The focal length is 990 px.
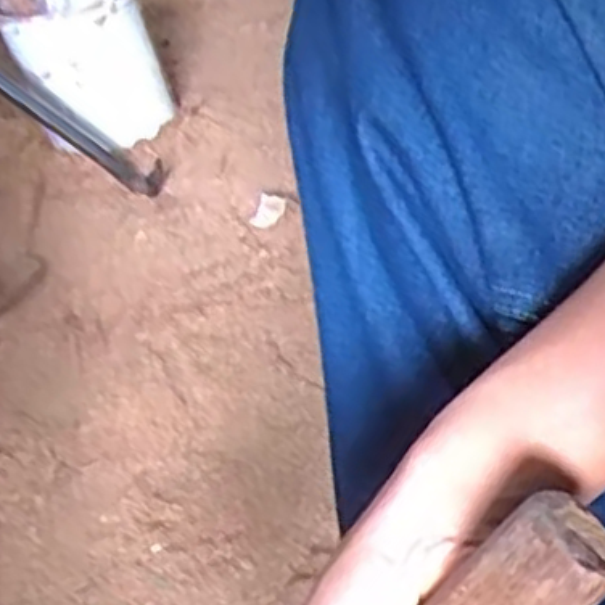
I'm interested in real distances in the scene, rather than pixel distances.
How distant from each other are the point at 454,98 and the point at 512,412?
0.435ft

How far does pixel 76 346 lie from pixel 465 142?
2.186 feet

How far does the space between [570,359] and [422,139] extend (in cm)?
11.4

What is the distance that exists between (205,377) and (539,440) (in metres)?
0.60

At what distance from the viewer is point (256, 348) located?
927 mm

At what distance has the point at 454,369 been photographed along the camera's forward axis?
1.384 ft

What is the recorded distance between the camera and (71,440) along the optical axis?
86.0cm

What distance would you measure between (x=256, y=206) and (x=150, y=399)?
0.29 m

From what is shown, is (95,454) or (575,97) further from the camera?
(95,454)

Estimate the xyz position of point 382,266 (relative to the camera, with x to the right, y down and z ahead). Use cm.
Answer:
(3.6, -1.5, 44.2)

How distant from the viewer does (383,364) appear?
0.46 metres

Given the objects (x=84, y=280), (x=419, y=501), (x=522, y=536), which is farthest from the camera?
(x=84, y=280)

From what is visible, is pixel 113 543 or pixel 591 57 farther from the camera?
pixel 113 543

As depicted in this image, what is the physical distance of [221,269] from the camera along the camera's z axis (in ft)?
3.40

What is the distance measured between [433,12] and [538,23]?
4.1 cm

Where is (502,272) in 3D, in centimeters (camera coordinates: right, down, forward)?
(7.5, -1.1, 36.9)

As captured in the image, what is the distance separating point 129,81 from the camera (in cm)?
119.4

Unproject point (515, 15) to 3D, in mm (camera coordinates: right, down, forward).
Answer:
(83, -110, 391)

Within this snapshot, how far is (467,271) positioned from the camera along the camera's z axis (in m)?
0.39

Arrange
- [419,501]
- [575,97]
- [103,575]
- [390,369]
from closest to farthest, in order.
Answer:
1. [419,501]
2. [575,97]
3. [390,369]
4. [103,575]

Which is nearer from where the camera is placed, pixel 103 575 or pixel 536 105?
pixel 536 105

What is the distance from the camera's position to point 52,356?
0.97m

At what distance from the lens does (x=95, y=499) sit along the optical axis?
0.81m
